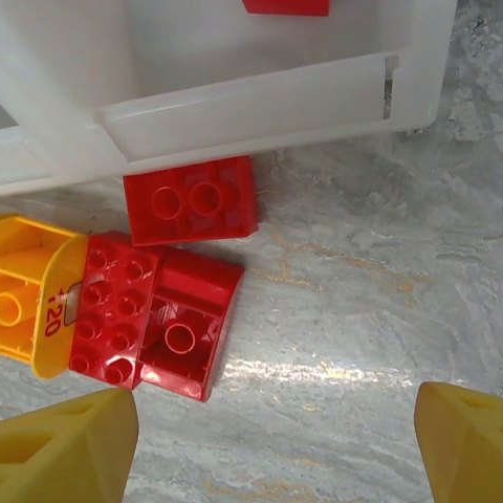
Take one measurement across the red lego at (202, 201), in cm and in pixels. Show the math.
Real span ≈ 5.0 cm
Endpoints: (128, 211), (255, 195)
Apparent span = sqrt((255 - 128)^2 + (211 - 195)^2) = 128 px
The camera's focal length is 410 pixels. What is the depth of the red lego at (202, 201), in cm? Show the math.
Distance = focal length * real span / apparent span = 410 * 5.0 / 128 = 16.0 cm
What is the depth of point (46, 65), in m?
0.118
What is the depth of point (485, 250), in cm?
16.3
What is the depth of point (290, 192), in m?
0.172
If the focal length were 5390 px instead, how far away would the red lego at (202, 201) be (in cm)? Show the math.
Distance = focal length * real span / apparent span = 5390 * 5.0 / 128 = 210.5 cm
